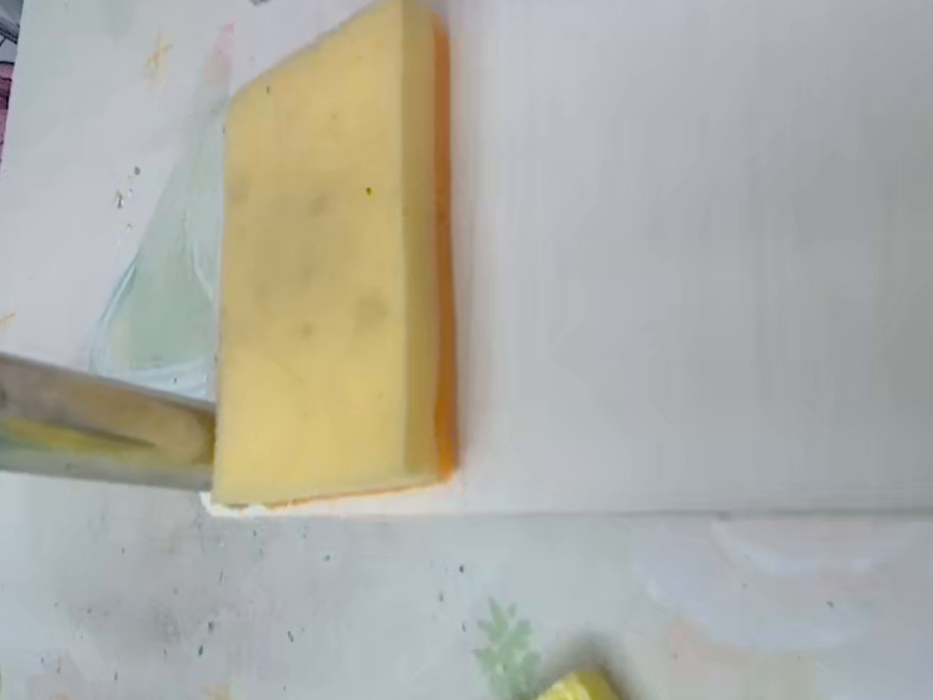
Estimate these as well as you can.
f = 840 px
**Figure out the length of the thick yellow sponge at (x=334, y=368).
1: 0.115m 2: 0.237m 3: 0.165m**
1: 0.115m

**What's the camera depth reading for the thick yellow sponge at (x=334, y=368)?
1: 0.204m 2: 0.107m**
1: 0.204m

